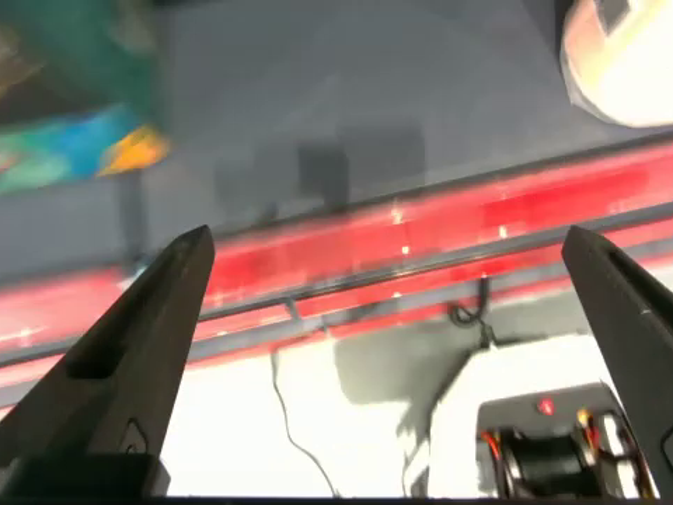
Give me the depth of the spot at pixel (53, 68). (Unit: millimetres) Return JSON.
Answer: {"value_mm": 160}
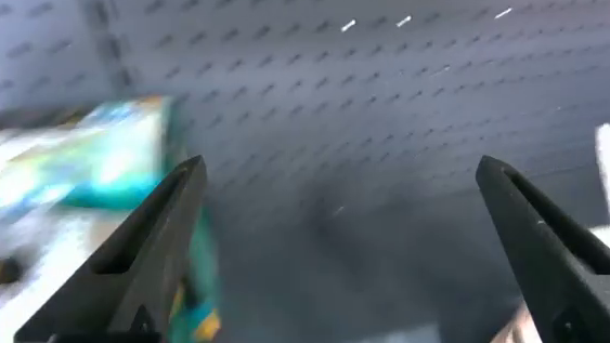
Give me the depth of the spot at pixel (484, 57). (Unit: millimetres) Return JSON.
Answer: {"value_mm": 400}
